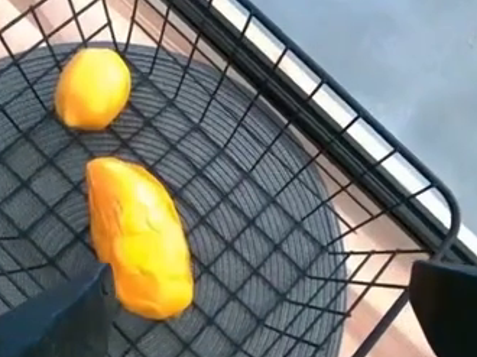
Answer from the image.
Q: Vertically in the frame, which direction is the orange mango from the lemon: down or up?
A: down
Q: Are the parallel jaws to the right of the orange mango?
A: yes
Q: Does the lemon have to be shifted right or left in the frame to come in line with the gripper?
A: right
